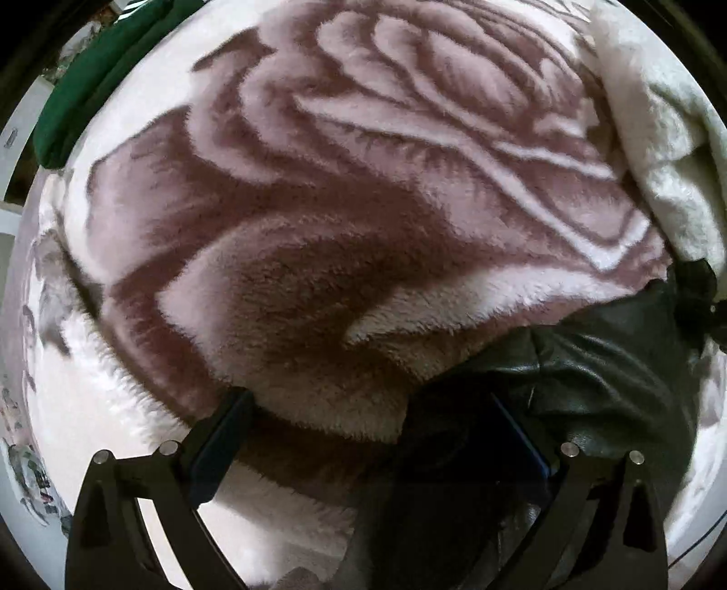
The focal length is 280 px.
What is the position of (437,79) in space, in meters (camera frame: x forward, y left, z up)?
(0.096, -0.036, 0.110)

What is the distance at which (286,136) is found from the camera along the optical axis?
100 mm

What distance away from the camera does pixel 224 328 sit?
99 millimetres

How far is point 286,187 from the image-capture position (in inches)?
3.88

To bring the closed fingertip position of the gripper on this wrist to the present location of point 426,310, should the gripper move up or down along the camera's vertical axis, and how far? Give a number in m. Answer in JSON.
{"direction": "up", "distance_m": 0.034}

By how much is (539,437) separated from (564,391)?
0.04 meters

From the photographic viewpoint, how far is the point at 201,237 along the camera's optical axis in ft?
0.32

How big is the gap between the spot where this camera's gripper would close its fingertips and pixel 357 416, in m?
0.03

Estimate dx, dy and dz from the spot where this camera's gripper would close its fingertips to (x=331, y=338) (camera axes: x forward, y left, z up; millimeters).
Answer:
(-31, 11, 24)

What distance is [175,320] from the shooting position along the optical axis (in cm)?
9.9

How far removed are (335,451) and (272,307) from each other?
0.200 ft

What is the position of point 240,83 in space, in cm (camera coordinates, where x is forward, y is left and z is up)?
(10.2, 6.6, 12.1)

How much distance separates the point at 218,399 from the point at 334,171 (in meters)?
0.10

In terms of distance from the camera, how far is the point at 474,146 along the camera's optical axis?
0.322 ft

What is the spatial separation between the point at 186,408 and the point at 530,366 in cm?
14.6

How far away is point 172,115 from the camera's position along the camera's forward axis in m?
0.10

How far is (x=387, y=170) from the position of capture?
0.10 m

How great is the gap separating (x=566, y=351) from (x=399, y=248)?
8.2cm

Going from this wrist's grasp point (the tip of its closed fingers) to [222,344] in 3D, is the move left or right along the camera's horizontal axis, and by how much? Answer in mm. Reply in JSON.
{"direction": "left", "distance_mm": 55}

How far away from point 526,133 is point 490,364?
0.11m

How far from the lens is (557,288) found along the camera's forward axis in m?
0.10

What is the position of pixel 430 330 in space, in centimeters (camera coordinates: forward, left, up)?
(9.9, -2.4, -0.8)
